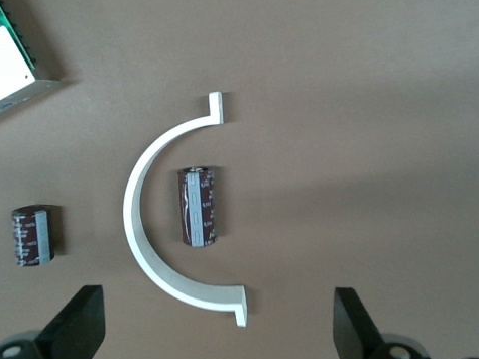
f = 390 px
### Where is the electrolytic capacitor located with respect to the camera? Answer as x, y, z in mm, with axes x right, y forward, z up.
(-36, 312, -36)

### Give the vector from the gripper fingertips to the white curved bracket in mm, in the camera frame with x right, y forward, z up.
(-81, 160, 24)

